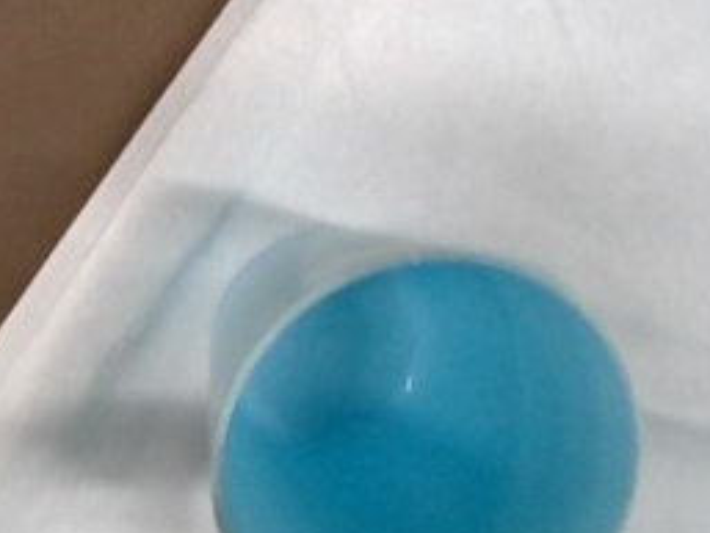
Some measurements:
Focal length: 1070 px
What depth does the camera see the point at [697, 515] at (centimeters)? 30.6
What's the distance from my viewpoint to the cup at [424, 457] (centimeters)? 26.2
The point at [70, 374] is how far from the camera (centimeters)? 25.5
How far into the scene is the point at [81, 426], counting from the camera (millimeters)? 257
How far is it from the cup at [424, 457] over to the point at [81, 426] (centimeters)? 8.3
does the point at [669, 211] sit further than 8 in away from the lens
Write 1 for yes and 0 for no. 1
